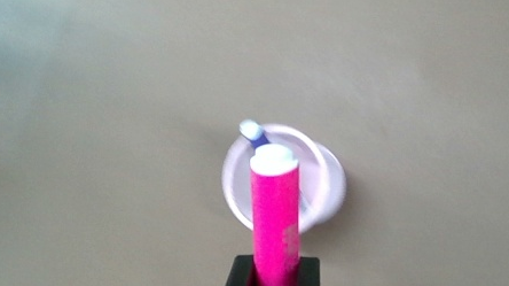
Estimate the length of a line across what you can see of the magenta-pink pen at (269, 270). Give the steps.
True span ≈ 1.3 cm
Opposite edges: (255, 271), (295, 269)
Span in pixels = √((295 − 255)² + (271 − 269)²) = 40 px
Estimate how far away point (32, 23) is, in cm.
58.6
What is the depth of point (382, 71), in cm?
45.5
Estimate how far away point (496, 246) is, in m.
0.404
